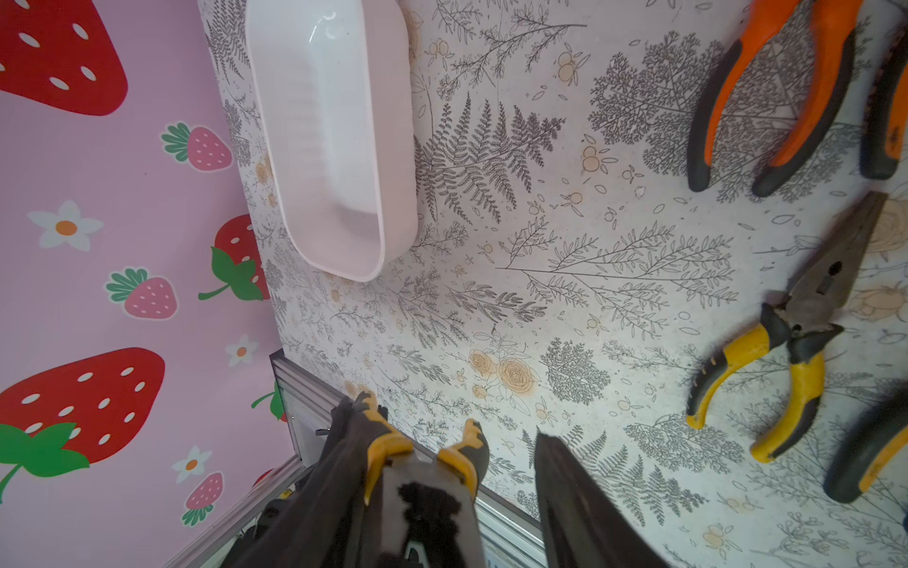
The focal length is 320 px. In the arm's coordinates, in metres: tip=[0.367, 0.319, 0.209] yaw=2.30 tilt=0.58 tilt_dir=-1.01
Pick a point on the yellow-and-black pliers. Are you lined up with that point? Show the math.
Yellow-and-black pliers: pixel (796, 324)
Spot straight below the gripper: (585, 264)
Gap right in the picture ≈ 0.119 m
Gap up in the picture ≈ -0.007 m
Picture right, in the arm's axes = (cos(yaw), sin(yaw)) = (cos(2.30), sin(2.30)) = (-0.666, 0.746)
Picture up, in the arm's axes = (-sin(yaw), cos(yaw)) = (-0.746, -0.666)
Move = gap right × picture right + gap up × picture up = 0.119 × (-0.666, 0.746) + (-0.007) × (-0.746, -0.666) = (-0.074, 0.093) m
Goal = tip + move = (0.367, 0.319) + (-0.074, 0.093) = (0.293, 0.412) m
Distance to move = √((-0.074)² + 0.093²) = 0.119 m
Lined up (within 0.02 m)? 0.119 ≥ 0.02, so no
